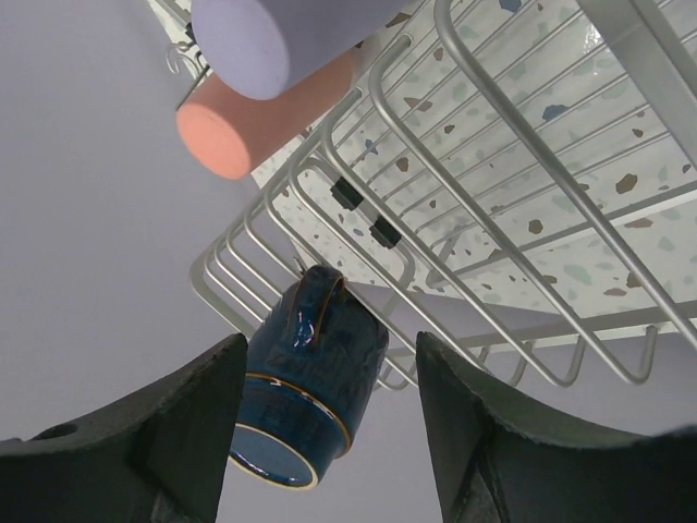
1. If the dark blue-black cup at pixel column 316, row 356 and the beige cup at pixel column 231, row 131 swapped places, would the dark blue-black cup at pixel column 316, row 356 end up closer to the camera than it is now?
no
2. A time-of-flight sensor at the camera times light round trips. Which gives the shorter round trip: the dark blue-black cup at pixel column 316, row 356 or the beige cup at pixel column 231, row 131?
the dark blue-black cup
3. Measuring distance in pixels from the image's bottom edge, which of the dark blue-black cup at pixel column 316, row 356 or the lavender tumbler is farther?
the lavender tumbler
